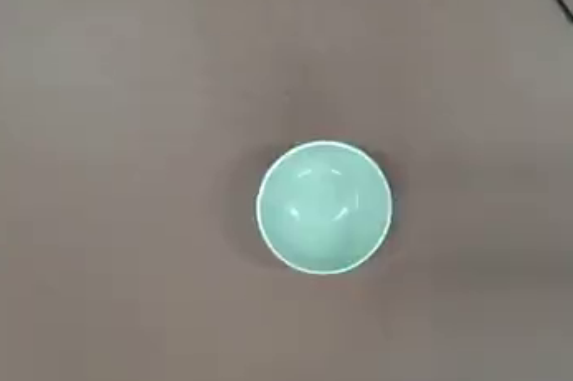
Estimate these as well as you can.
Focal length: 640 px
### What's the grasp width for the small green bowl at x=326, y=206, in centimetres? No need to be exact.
12cm

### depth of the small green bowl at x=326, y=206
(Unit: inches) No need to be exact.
24in

